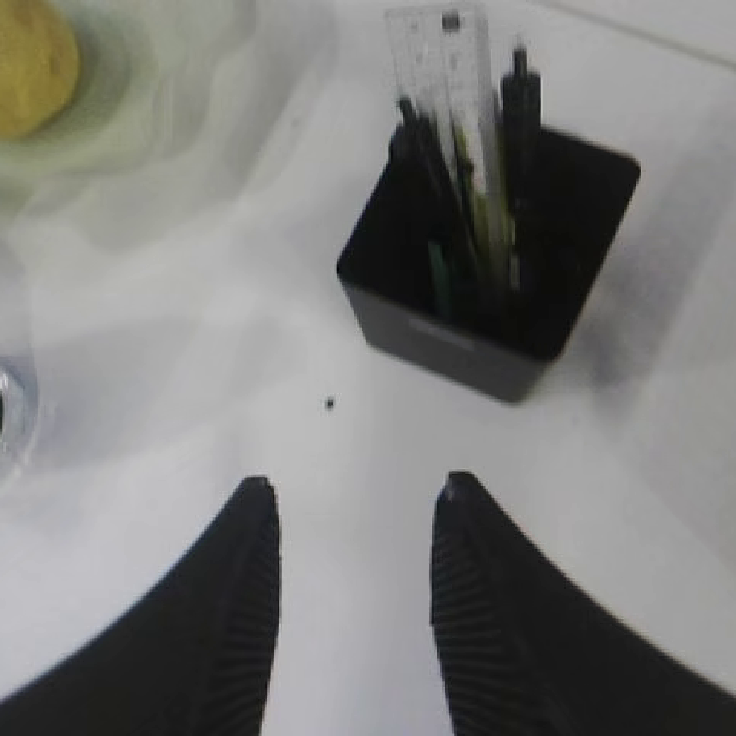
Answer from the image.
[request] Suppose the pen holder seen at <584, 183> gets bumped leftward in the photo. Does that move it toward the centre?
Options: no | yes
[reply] yes
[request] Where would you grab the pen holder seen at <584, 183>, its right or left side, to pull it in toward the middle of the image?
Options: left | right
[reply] left
